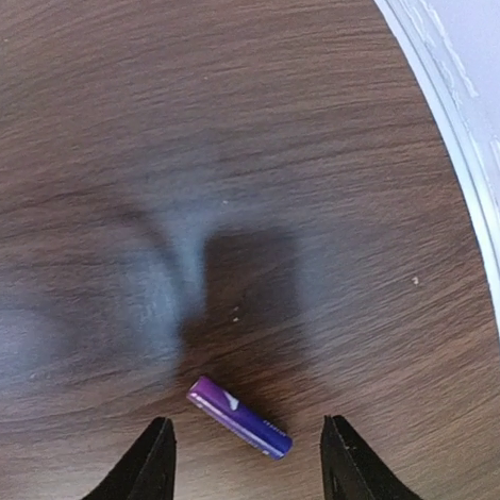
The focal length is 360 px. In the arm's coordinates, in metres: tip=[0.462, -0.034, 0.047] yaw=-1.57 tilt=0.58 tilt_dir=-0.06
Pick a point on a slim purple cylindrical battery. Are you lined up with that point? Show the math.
Slim purple cylindrical battery: at (207, 396)
Spot straight below the gripper: (245, 408)
Error right in the image ≈ -0.013 m
Error up in the image ≈ 0.005 m
Image right, in the arm's axes = (cos(yaw), sin(yaw)) = (cos(-1.57), sin(-1.57)) = (0.001, -1.000)
Image up, in the arm's axes = (-sin(yaw), cos(yaw)) = (1.000, 0.001)
Move = error right × image right + error up × image up = -0.013 × (0.001, -1.000) + 0.005 × (1.000, 0.001) = (0.005, 0.013) m
Goal = tip + move = (0.462, -0.034) + (0.005, 0.013) = (0.467, -0.021) m
Length of the move = √(0.005² + 0.013²) = 0.014 m
Lined up (within 0.02 m)? 0.014 < 0.02, so yes
